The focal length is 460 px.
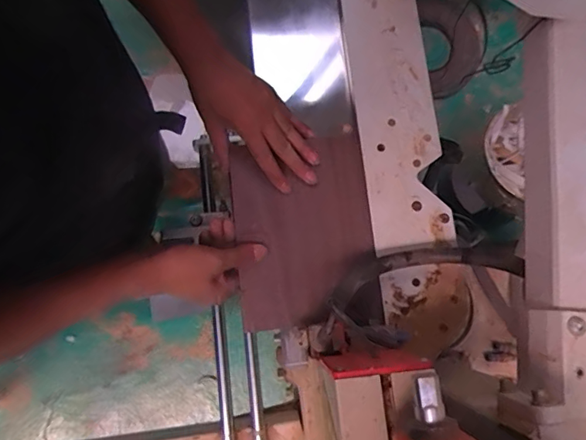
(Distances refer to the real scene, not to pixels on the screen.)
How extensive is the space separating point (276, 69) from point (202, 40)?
0.288 meters

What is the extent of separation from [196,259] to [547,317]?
14.41 inches

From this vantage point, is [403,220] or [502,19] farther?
[502,19]

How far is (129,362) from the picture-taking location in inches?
57.32

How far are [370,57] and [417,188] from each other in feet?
0.661

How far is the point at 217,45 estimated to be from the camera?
0.560 metres

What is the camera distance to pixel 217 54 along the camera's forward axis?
56.0cm

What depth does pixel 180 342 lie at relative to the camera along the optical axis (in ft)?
4.871

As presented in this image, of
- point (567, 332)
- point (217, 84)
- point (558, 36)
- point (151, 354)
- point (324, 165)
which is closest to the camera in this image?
point (567, 332)

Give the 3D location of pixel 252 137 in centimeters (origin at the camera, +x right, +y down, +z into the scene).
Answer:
(-5.2, -10.5, 59.2)

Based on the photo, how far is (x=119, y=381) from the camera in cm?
142.7

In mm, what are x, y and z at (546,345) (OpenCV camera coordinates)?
(231, 115, 424)

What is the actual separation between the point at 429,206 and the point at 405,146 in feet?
0.290

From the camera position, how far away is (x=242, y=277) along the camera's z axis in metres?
0.601

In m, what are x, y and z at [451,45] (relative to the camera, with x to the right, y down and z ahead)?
(0.578, -0.636, 1.695)

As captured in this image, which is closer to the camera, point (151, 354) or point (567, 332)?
point (567, 332)

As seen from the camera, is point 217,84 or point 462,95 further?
point 462,95

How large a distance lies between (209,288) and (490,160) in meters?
0.944

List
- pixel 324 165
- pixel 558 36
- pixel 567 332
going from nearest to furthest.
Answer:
pixel 567 332 < pixel 558 36 < pixel 324 165

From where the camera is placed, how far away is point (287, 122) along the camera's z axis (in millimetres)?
611

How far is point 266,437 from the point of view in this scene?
2.275ft

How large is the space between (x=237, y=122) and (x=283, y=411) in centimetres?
48.2

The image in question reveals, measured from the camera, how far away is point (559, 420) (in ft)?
1.299
